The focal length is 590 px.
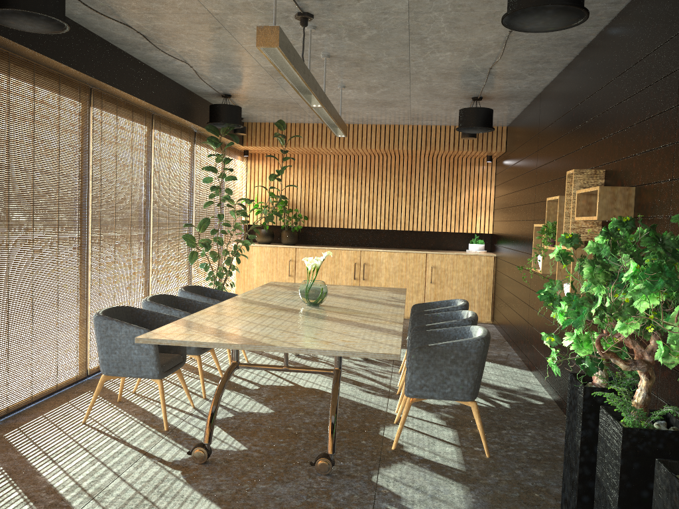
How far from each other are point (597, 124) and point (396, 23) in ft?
6.33

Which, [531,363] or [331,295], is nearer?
[331,295]

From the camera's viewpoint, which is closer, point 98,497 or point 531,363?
point 98,497

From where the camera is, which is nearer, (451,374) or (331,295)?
(451,374)

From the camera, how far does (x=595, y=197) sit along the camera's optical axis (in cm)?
467

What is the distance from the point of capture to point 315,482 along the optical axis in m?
3.99

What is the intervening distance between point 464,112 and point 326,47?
2.64 meters

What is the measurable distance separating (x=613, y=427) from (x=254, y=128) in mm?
8848

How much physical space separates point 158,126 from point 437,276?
18.5 feet

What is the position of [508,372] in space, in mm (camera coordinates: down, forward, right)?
(1447, 7190, 2071)

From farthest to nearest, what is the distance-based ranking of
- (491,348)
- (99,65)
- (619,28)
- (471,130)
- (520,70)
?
(491,348), (471,130), (520,70), (99,65), (619,28)

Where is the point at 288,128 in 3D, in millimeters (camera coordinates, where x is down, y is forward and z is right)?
(-2259, 10518, -919)

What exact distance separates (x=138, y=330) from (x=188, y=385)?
1561 millimetres

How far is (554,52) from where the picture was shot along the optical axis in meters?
5.74

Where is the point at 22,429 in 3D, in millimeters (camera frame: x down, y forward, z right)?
(1418, 4755, -2566)

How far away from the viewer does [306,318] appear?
508 cm

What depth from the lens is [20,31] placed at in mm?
4604

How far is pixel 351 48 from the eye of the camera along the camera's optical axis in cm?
583

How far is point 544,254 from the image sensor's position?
5508 millimetres

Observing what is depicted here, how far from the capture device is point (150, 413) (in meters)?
5.26

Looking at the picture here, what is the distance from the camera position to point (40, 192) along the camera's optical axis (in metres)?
5.33

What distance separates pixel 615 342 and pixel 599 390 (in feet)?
1.64

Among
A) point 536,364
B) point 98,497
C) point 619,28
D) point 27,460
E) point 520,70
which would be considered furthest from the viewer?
point 536,364
